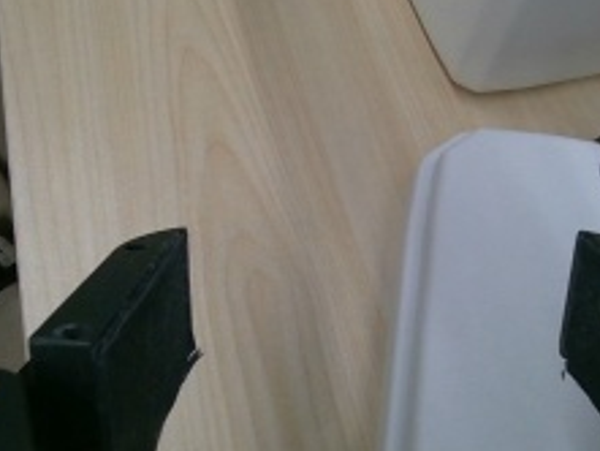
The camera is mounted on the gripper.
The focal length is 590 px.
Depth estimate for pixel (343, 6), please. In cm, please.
23.8 cm
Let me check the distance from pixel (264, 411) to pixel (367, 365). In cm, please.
3.3 cm
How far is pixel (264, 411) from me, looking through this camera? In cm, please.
17.2 cm
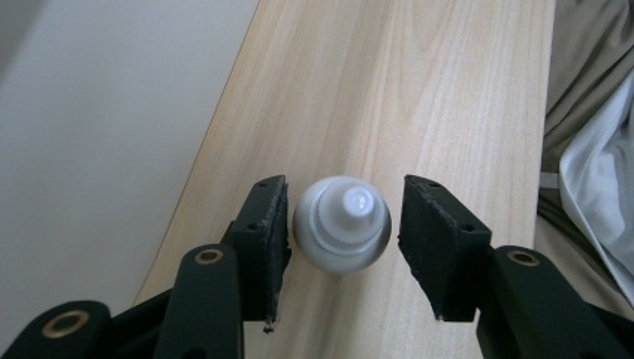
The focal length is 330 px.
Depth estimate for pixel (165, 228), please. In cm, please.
14.1 cm
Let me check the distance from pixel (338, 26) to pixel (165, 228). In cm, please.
13.4 cm
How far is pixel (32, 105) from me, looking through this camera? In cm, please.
6.2 cm
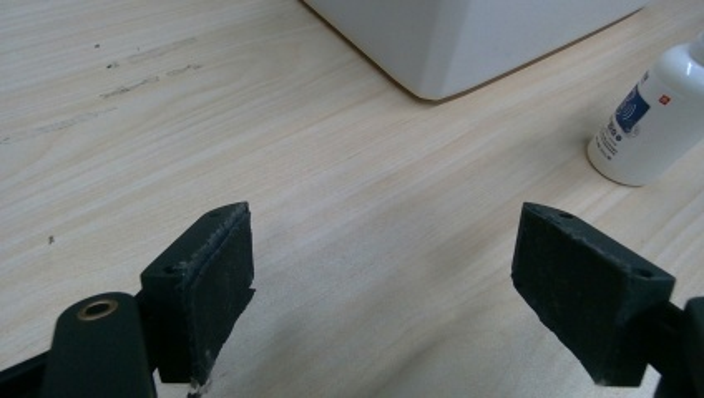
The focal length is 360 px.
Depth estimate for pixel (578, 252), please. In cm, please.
7.6 cm
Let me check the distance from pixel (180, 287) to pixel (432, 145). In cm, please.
13.4 cm
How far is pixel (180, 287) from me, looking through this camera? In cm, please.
6.3 cm
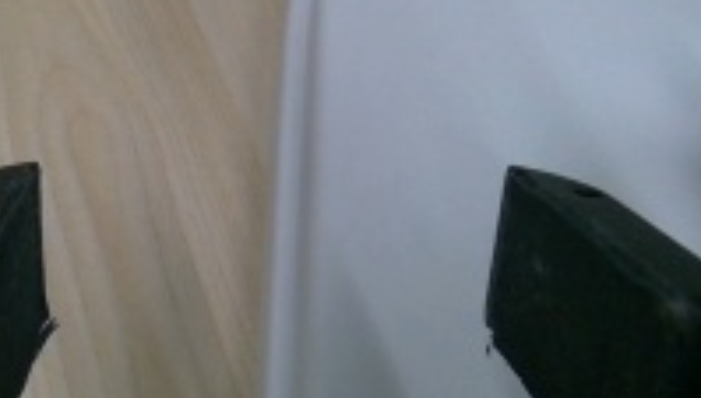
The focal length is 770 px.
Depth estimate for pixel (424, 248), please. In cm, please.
14.1 cm
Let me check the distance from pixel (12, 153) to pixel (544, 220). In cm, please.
11.6 cm
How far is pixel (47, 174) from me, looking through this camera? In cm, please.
15.8 cm
